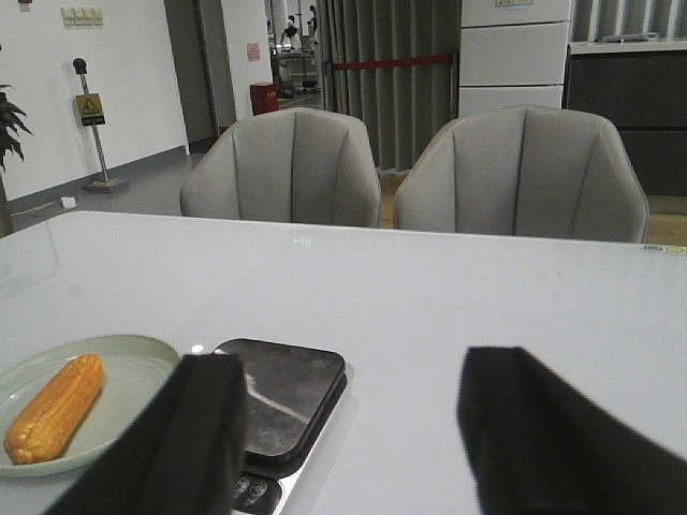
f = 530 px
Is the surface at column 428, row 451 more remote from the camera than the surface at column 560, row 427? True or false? True
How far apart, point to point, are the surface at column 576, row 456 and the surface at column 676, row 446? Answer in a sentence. The distance is about 45.2 centimeters.
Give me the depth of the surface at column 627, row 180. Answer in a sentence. The surface at column 627, row 180 sits about 98.5 centimeters away.
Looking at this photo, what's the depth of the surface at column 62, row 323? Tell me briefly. Approximately 69.0 centimeters.
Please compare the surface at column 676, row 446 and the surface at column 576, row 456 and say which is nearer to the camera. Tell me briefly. the surface at column 576, row 456
